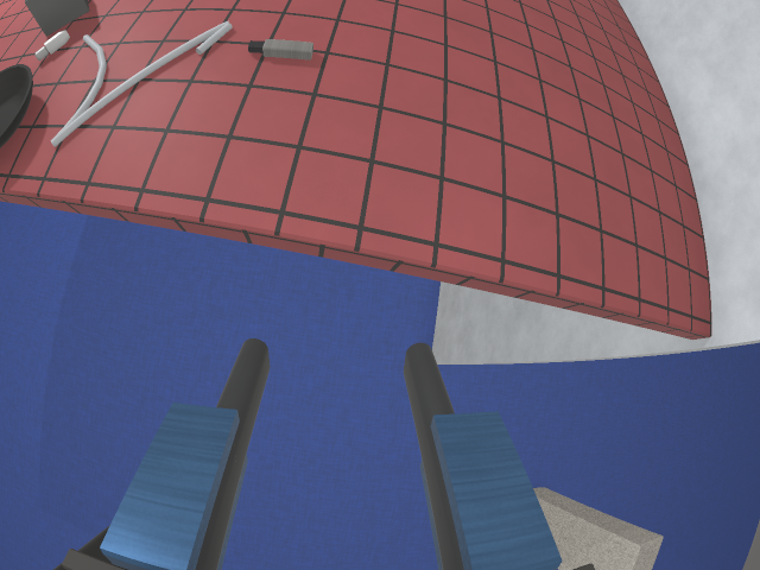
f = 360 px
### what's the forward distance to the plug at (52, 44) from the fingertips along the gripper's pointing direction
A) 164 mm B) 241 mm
A

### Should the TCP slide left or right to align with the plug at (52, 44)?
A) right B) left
B

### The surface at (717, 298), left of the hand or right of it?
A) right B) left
A

